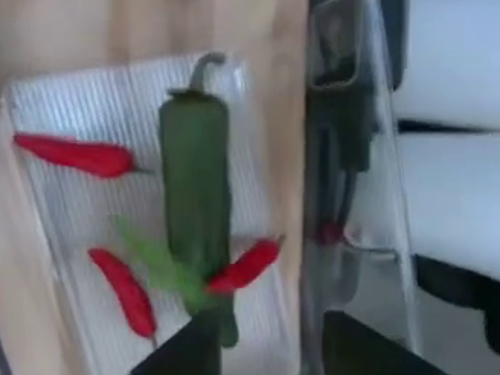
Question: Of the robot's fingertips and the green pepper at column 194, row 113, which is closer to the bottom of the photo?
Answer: the robot's fingertips

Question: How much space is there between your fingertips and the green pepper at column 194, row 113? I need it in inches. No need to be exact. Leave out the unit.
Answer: 6

